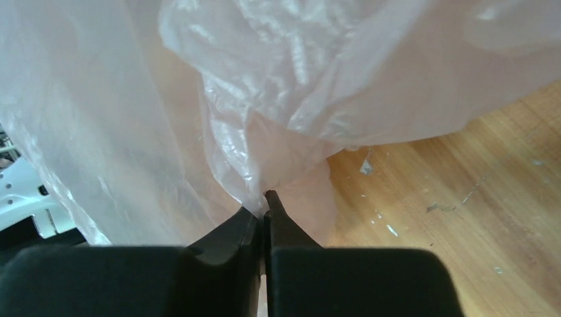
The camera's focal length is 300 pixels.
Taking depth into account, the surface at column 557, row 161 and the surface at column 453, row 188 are 41 mm apart.
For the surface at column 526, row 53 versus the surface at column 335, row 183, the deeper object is the surface at column 335, row 183.
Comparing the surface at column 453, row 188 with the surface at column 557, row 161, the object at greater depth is the surface at column 453, row 188.
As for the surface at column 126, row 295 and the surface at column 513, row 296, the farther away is the surface at column 513, row 296.
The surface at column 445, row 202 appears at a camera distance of 149 mm.
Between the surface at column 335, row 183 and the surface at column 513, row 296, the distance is 108 mm.
